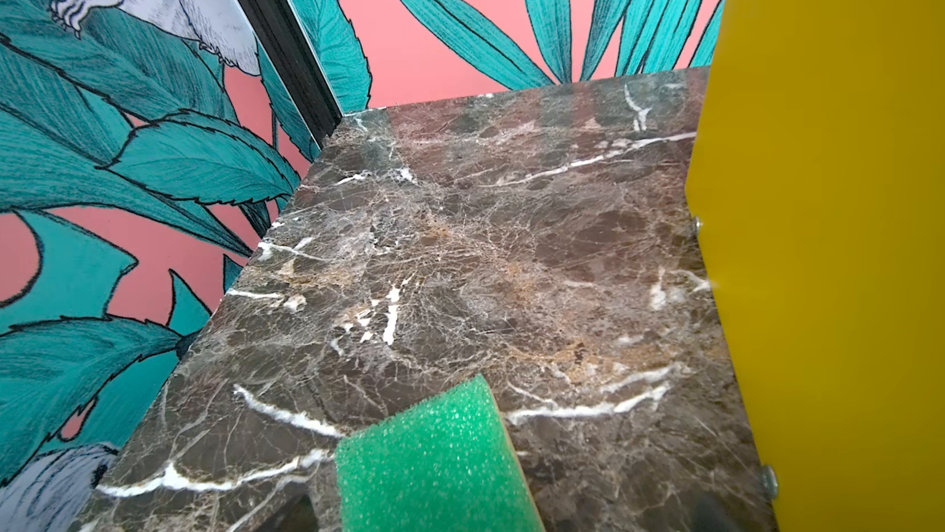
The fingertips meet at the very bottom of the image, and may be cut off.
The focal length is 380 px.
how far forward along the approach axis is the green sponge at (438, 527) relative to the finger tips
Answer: roughly 2.6 centimeters
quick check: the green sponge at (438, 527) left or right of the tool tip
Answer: left
